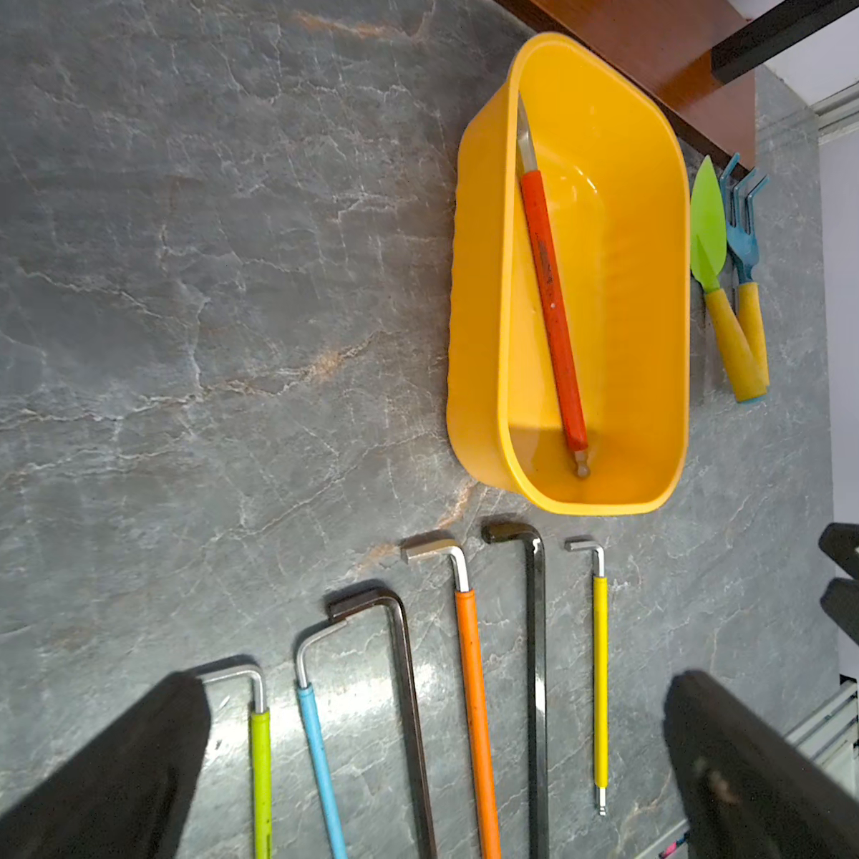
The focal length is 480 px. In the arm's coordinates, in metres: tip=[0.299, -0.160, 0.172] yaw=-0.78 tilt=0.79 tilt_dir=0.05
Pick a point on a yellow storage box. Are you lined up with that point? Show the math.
Yellow storage box: at (610, 162)
Where the gripper would land if it went straight down: (238, 566)
Error right in the picture ~ 0.233 m
Error up in the picture ~ 0.241 m
Picture right, in the arm's axes = (cos(yaw), sin(yaw)) = (cos(-0.78), sin(-0.78)) = (0.711, -0.703)
Picture up, in the arm's axes = (-sin(yaw), cos(yaw)) = (0.703, 0.711)
Move = error right * picture right + error up * picture up = 0.233 * (0.711, -0.703) + 0.241 * (0.703, 0.711) = (0.335, 0.008) m
Target = tip + move = (0.299, -0.160) + (0.335, 0.008) = (0.634, -0.152) m
Distance to move = sqrt(0.335**2 + 0.008**2) = 0.335 m
Lined up (within 0.02 m)? 0.335 >= 0.02, so no
